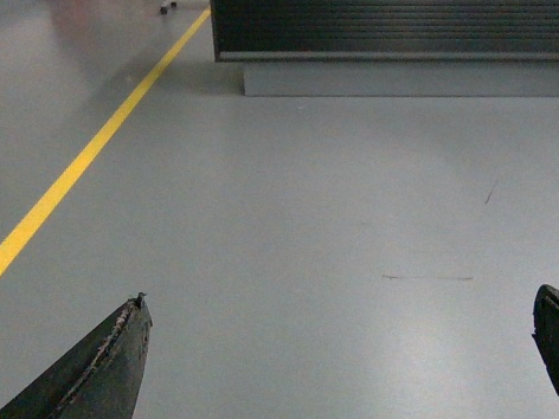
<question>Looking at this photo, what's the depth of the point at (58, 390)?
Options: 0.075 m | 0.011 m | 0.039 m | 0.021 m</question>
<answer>0.075 m</answer>
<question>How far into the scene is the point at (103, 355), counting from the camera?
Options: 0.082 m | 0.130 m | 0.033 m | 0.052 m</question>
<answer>0.082 m</answer>
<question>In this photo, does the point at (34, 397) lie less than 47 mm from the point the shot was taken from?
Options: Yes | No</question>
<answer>No</answer>
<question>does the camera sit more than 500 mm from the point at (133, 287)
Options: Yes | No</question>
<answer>Yes</answer>
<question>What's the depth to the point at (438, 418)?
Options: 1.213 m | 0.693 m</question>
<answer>0.693 m</answer>
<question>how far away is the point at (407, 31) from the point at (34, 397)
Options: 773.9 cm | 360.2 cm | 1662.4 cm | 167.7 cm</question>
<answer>167.7 cm</answer>
